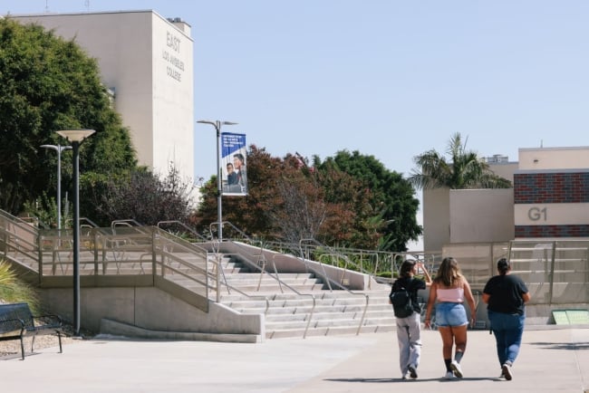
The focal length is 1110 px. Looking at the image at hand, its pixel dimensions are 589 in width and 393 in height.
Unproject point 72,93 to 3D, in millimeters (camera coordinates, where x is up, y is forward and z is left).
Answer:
(5015, 54062, 10804)

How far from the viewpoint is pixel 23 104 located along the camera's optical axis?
5238 cm

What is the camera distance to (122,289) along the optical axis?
2444 centimetres

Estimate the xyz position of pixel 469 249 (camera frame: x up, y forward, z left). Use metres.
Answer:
(-1.35, 28.30, -4.48)

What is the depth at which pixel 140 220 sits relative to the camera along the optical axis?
49.2 metres

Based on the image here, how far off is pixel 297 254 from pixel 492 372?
23256 mm

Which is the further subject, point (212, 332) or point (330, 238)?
point (330, 238)

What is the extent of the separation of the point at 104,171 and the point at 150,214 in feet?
26.5

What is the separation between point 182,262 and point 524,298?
10168 mm

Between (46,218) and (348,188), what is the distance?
25721 mm

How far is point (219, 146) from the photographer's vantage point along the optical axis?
38500mm

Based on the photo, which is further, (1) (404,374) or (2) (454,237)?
(2) (454,237)

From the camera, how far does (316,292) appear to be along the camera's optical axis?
27484 mm

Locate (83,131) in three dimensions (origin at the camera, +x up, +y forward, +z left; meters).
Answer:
(1.32, 22.56, 4.29)

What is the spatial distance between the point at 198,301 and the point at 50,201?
3391cm

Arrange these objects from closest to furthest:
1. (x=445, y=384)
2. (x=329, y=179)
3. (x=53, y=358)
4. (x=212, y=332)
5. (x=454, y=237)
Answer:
(x=445, y=384), (x=53, y=358), (x=212, y=332), (x=454, y=237), (x=329, y=179)

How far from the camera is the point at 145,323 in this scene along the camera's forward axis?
2402 cm

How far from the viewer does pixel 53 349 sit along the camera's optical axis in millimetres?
20578

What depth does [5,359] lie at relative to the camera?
60.5 feet

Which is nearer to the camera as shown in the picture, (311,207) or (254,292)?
(254,292)

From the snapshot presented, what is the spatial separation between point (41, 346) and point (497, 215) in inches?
1208

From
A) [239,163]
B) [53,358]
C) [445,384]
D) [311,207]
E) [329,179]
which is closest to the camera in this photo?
[445,384]

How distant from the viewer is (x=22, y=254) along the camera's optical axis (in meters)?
25.7
